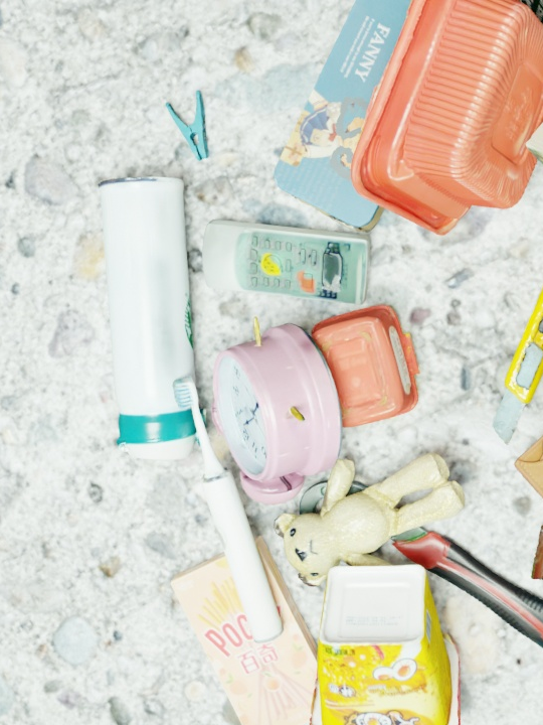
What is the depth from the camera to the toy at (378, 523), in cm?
71.9
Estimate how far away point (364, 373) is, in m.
0.679
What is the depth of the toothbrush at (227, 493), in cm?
73.4
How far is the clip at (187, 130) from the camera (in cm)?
75.2
